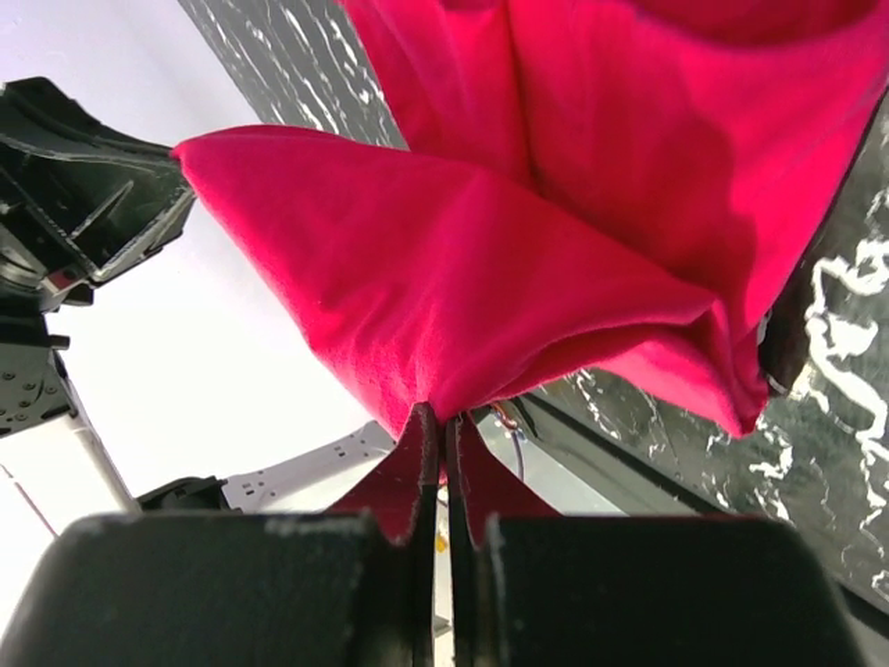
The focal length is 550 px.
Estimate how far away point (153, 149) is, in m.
0.253
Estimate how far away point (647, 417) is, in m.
0.371
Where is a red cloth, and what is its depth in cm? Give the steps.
Pixel: (613, 191)
Edges: (217, 217), (821, 217)
Apparent size = 821 − 217 = 604 px
Actual size ≈ 21.4 cm
Distance = focal length × actual size ÷ apparent size = 550 × 21.4 ÷ 604 = 19.5 cm
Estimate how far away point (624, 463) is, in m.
0.480
